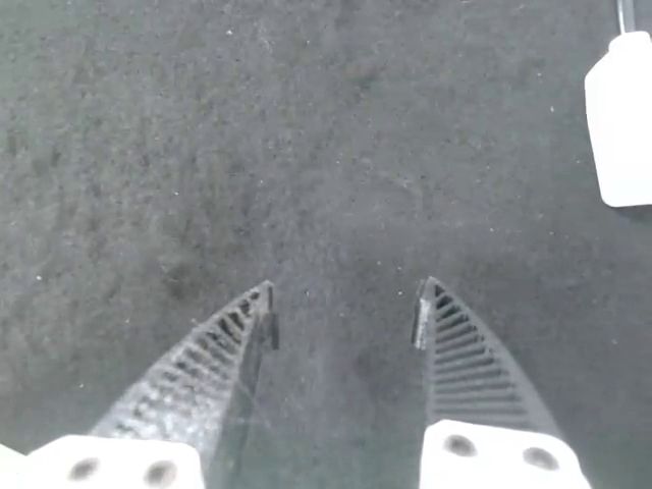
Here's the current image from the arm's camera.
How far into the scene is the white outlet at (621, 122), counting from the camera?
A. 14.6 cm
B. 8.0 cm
A.
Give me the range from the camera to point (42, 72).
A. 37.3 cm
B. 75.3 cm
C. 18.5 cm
C.
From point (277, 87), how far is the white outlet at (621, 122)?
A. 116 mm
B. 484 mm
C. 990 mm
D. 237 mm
A.
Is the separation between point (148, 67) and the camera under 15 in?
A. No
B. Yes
B.
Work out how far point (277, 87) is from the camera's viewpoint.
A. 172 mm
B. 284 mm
A.
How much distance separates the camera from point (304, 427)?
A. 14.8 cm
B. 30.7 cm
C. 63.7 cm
A.
